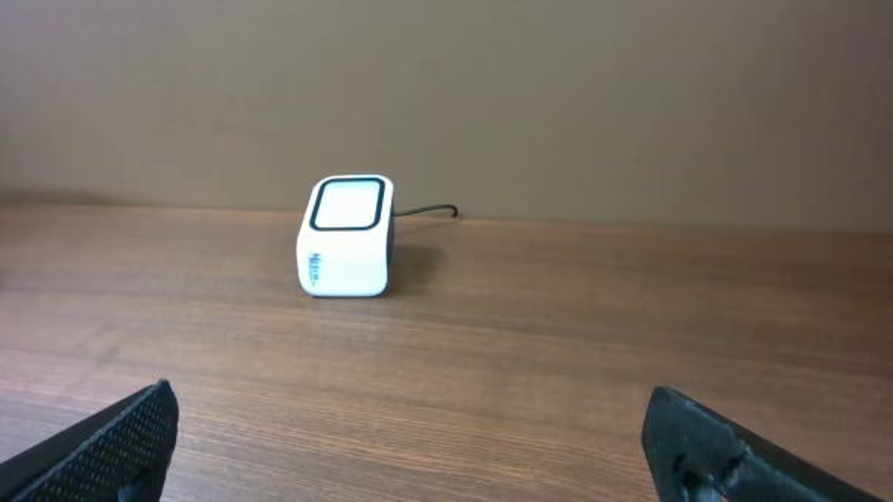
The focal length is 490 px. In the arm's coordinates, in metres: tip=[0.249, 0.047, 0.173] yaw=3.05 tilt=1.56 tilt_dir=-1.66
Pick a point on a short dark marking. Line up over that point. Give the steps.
Short dark marking: at (315, 268)
Where the gripper would land: below the picture
Gap right in the picture ≈ -0.105 m
Gap up in the picture ≈ 0.343 m
Picture right, in the arm's axes = (cos(yaw), sin(yaw)) = (cos(3.05), sin(3.05)) = (-0.996, 0.091)
Picture up, in the arm's axes = (-sin(yaw), cos(yaw)) = (-0.091, -0.996)
Move = gap right × picture right + gap up × picture up = -0.105 × (-0.996, 0.091) + 0.343 × (-0.091, -0.996) = (0.073, -0.351) m
New position = tip + move = (0.249, 0.047) + (0.073, -0.351) = (0.322, -0.304) m
Distance to move = √(0.073² + (-0.351)²) = 0.359 m
Lined up before moving (within 0.02 m)? 0.359 ≥ 0.02, so no
